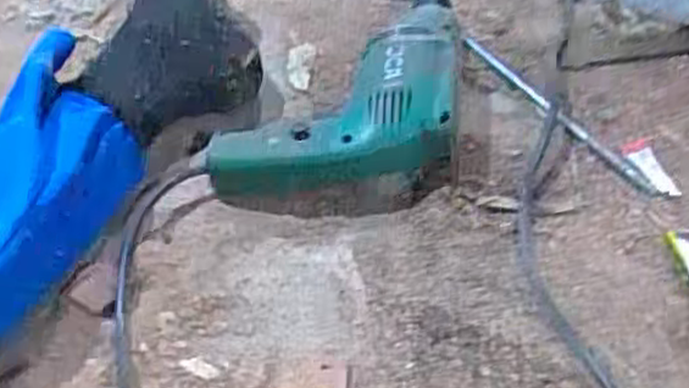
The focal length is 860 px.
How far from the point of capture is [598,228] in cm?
60.4

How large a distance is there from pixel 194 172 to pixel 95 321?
14.8cm

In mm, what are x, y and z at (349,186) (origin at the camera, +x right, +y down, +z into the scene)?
(3, -6, 629)

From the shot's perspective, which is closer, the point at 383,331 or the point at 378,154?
the point at 383,331

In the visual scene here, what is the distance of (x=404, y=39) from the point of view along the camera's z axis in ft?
2.223

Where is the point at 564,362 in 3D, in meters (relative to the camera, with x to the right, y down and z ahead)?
(0.131, 0.101, 0.513)

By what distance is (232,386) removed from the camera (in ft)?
1.686

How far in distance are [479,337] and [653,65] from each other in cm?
33.1

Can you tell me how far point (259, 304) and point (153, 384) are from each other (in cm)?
8.9

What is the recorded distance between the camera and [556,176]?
642 millimetres

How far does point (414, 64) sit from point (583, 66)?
18.0 centimetres

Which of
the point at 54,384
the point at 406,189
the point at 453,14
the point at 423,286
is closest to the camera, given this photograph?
the point at 54,384

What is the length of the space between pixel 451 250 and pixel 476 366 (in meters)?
0.103

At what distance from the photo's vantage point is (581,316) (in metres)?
0.539

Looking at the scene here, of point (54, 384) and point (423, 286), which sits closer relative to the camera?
point (54, 384)

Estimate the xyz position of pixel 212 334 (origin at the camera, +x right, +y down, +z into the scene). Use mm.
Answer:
(-85, 90, 546)

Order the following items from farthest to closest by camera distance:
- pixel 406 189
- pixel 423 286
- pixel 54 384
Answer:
1. pixel 406 189
2. pixel 423 286
3. pixel 54 384

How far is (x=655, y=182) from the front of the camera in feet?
2.088

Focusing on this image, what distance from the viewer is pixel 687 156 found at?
651 millimetres

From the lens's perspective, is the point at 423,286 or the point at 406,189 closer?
the point at 423,286

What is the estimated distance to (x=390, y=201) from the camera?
624 millimetres

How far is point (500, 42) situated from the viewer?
76.9cm

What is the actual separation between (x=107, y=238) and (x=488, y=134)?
297 mm
